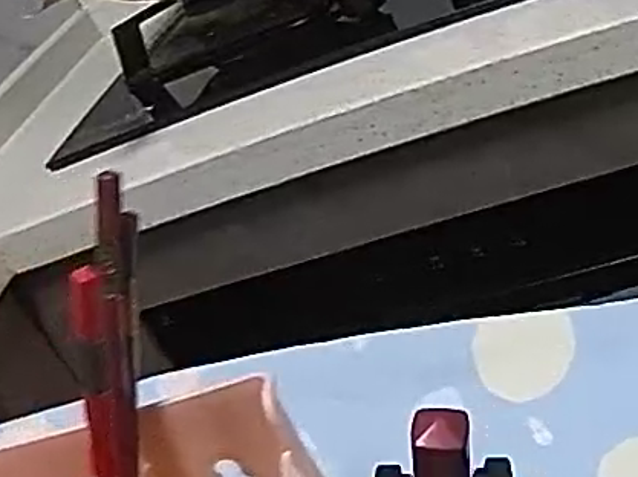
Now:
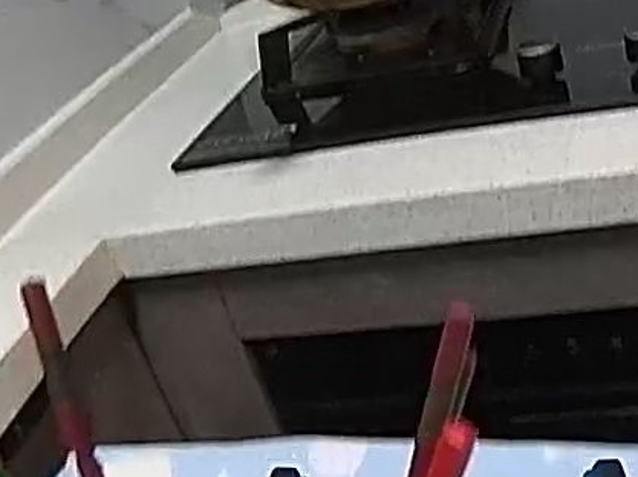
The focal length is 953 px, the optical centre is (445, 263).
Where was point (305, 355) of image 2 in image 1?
[191, 314]
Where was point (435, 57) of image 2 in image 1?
[277, 18]
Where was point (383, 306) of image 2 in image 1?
[249, 255]
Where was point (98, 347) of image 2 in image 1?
[3, 343]
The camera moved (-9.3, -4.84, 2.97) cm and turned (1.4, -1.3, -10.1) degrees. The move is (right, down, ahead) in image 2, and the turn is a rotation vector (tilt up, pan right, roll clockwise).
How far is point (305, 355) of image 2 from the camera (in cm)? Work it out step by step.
In image 1: (191, 314)
Lens distortion: too large to triangulate
Depth by eye ≈ 79.3 cm
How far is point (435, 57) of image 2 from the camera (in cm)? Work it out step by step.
In image 1: (277, 18)
Lens distortion: too large to triangulate
Depth by eye ≈ 89.2 cm
